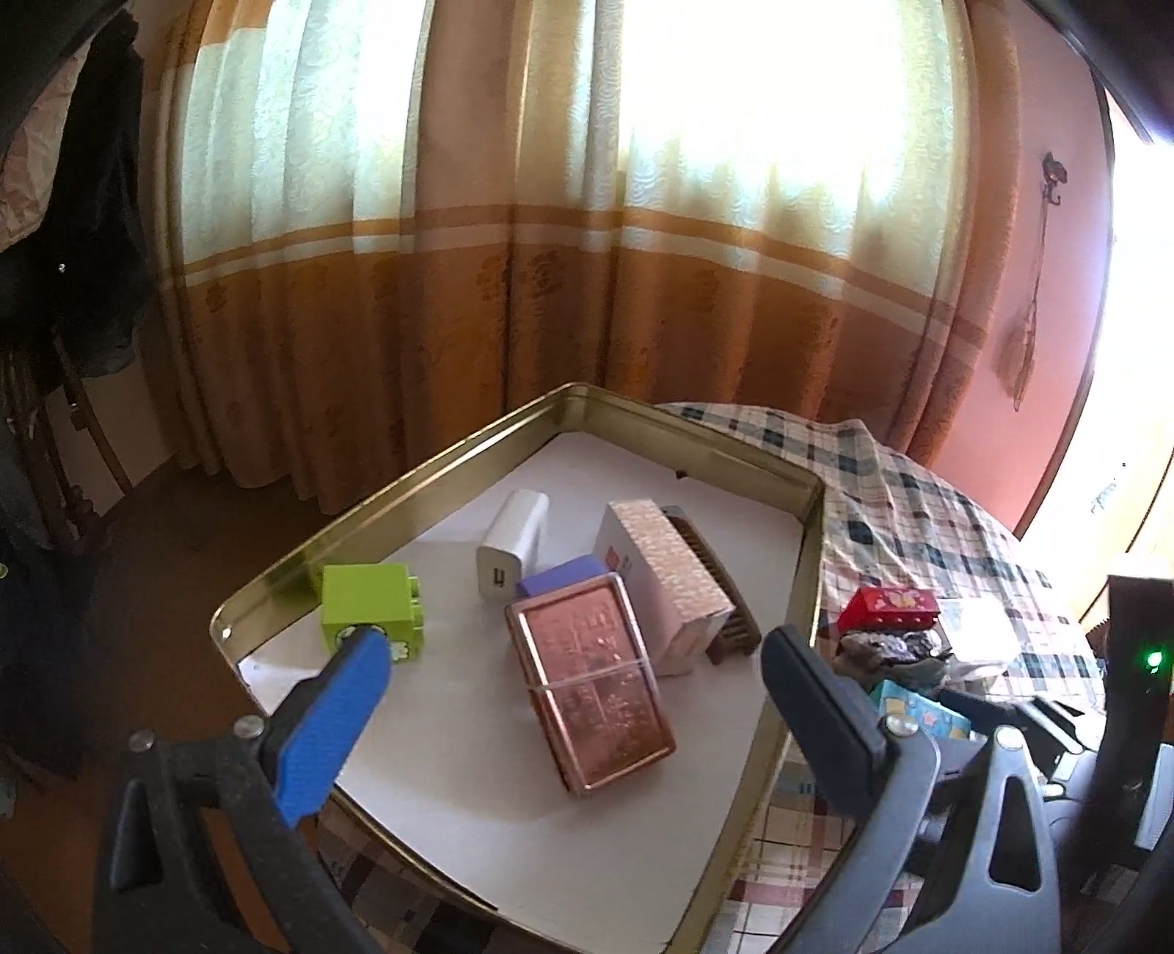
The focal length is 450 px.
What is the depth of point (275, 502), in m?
1.104
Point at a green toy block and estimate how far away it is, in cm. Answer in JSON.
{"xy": [366, 606], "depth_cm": 15.9}
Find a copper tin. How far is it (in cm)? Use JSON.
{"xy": [595, 676], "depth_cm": 14.4}
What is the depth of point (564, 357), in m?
0.715
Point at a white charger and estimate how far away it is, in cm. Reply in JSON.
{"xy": [513, 544], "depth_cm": 19.3}
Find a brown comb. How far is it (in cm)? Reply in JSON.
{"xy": [734, 632], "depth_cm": 19.2}
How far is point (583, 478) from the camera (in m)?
0.298
